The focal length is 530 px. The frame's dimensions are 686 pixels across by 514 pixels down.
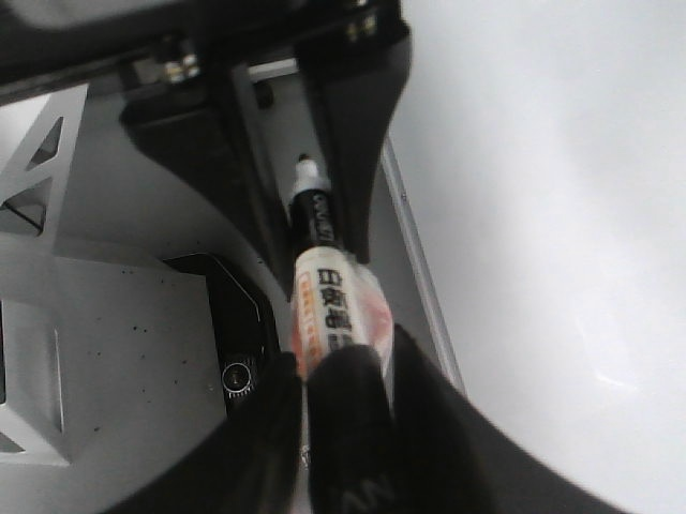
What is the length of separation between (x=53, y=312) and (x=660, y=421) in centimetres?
55.2

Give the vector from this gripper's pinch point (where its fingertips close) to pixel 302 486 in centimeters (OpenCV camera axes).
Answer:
(-1.3, 3.2, 2.4)

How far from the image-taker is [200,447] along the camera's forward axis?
76mm

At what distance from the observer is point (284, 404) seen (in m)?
0.09

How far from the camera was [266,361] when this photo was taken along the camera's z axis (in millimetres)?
1022

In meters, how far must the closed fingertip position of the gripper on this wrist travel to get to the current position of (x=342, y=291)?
0.03

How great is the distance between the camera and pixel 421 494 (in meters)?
0.09

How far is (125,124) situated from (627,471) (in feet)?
1.09

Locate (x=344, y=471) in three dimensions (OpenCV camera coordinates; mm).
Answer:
(1, 38, 90)

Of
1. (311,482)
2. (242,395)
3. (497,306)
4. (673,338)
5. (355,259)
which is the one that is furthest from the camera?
(242,395)

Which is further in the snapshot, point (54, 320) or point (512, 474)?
point (54, 320)

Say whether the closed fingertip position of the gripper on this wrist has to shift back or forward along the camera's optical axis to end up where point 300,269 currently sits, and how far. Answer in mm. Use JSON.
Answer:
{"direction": "forward", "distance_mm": 33}

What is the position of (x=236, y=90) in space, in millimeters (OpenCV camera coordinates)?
(-24, -36, 122)

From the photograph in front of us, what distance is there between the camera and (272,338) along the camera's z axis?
3.617 feet

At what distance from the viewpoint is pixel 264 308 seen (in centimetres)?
110.0

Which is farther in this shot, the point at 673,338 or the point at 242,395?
the point at 242,395

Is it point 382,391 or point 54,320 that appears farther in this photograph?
point 54,320

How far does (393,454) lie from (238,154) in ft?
0.26

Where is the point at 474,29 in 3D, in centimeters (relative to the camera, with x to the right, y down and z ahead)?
(10.1, -16.2, 40.1)

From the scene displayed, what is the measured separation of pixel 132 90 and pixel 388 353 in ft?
0.29

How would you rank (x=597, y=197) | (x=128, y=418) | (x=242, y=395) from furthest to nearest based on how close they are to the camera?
1. (x=242, y=395)
2. (x=128, y=418)
3. (x=597, y=197)

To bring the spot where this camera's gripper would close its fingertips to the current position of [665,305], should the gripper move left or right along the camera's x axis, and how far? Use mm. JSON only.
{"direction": "right", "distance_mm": 177}

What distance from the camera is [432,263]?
448mm

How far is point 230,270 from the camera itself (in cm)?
108.3

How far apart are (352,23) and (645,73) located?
0.851 ft

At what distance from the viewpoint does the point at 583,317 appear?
33.6 cm

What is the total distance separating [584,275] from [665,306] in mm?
50
